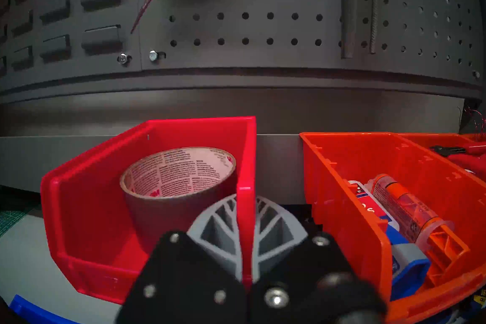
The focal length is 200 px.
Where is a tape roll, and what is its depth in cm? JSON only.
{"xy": [170, 186], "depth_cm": 17.9}
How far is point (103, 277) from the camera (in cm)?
9.5
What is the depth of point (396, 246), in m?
0.093
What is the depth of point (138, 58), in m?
0.212
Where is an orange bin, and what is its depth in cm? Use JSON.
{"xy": [355, 148], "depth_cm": 20.0}
